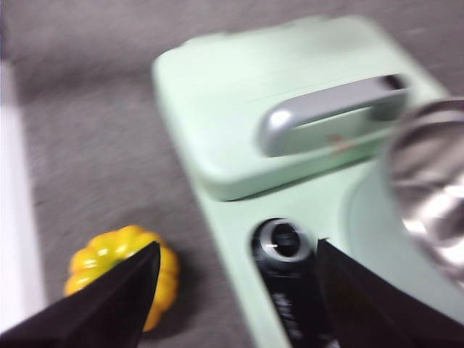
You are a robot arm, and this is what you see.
For the fingers to point straight at the lid at [222, 85], how much horizontal and vertical travel is needed?
Answer: 1.4 centimeters left / 3.9 centimeters up
How far must I push the gripper forward so the fingertips line up with the lid at [222, 85]?
Answer: 20.1 centimeters
